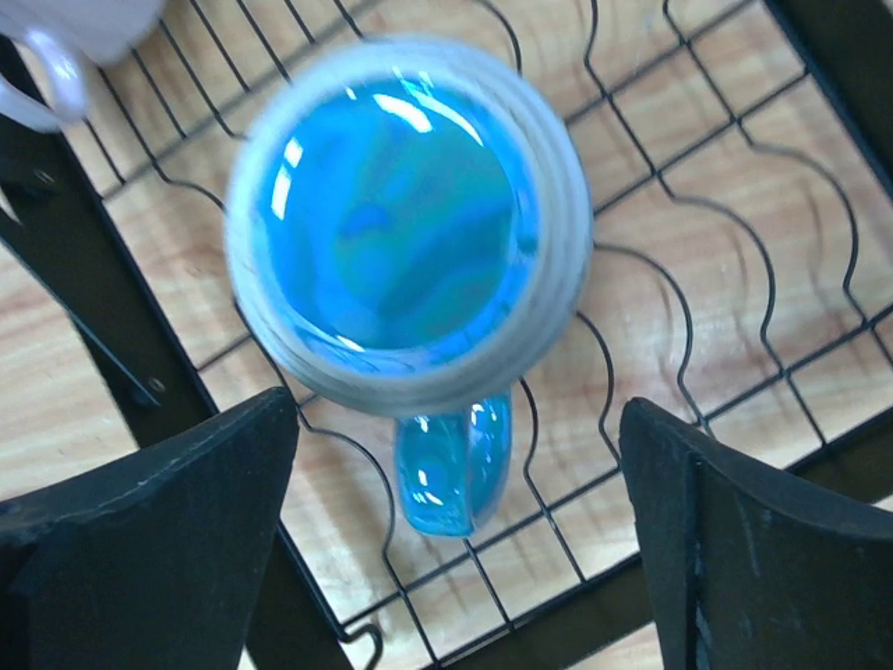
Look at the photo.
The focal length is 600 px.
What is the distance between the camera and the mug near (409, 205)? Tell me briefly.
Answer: Maybe 13.3 cm.
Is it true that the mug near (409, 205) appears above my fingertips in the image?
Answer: Yes.
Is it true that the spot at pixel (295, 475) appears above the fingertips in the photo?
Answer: No.
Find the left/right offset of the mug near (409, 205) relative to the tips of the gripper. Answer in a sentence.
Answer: My estimate is 1.0 cm left.
